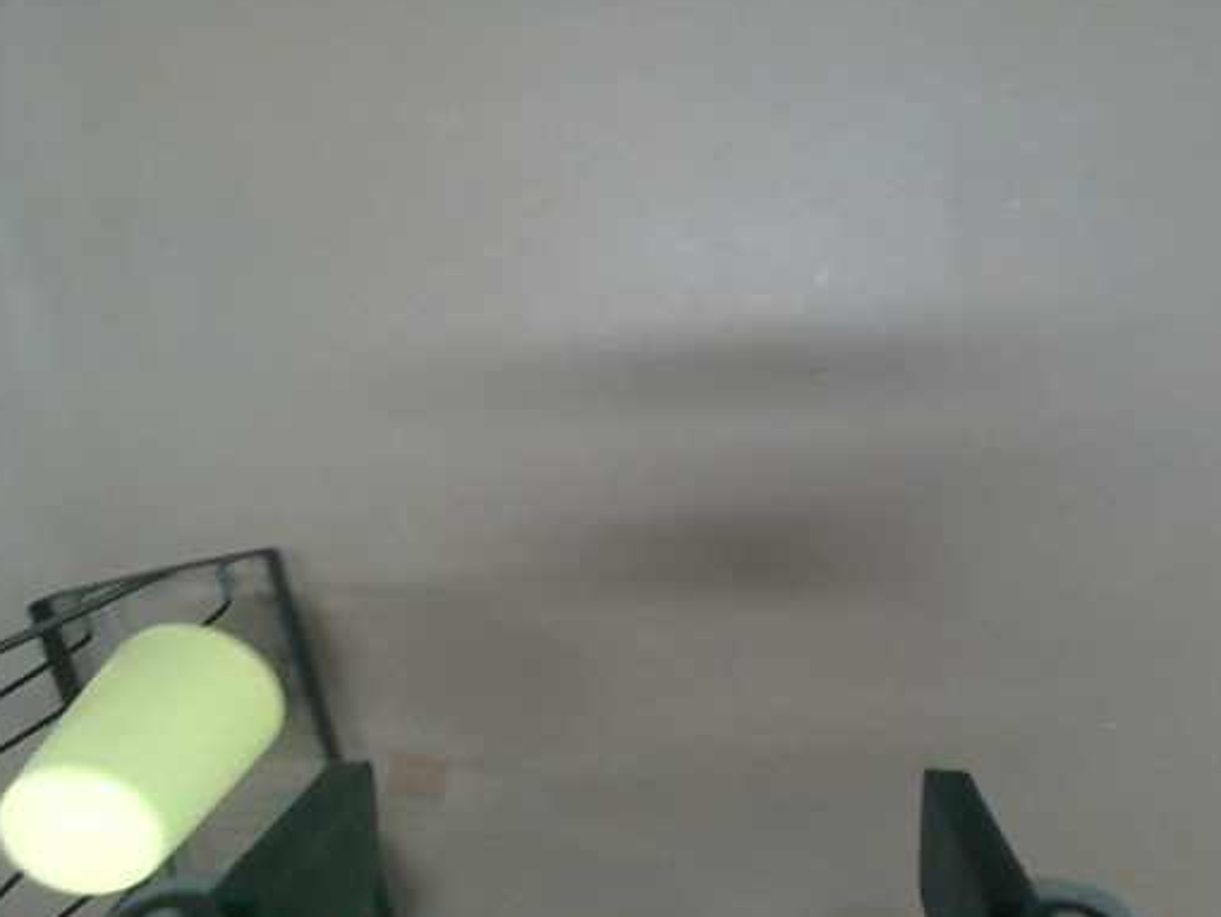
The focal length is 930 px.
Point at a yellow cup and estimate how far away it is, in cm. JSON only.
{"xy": [140, 755], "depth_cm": 33.1}
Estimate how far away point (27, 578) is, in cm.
47.5
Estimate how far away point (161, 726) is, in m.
0.346
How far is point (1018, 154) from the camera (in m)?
0.413
